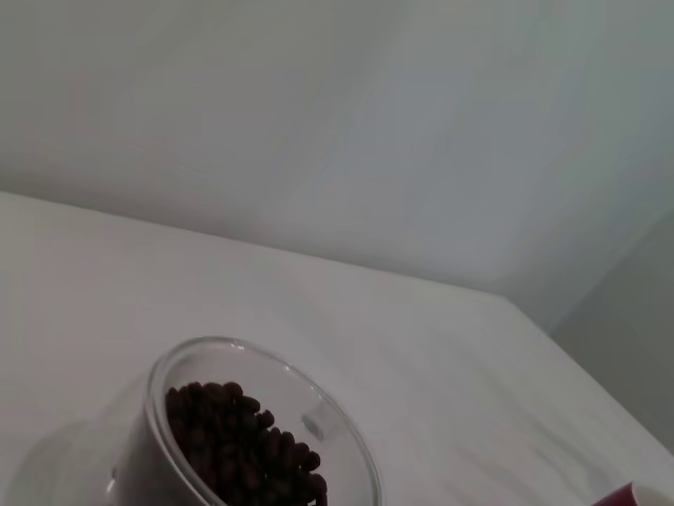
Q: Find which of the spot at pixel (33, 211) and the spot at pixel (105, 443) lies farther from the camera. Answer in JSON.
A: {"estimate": "spot at pixel (33, 211)"}
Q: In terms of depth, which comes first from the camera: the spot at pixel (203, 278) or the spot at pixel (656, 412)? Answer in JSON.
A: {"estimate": "spot at pixel (203, 278)"}
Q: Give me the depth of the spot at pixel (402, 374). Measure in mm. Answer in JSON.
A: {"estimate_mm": 494}
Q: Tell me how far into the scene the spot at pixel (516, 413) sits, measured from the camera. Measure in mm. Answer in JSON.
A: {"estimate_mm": 571}
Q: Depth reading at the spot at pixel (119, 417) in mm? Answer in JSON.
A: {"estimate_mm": 285}
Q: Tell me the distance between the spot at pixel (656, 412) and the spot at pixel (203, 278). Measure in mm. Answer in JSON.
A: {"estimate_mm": 832}
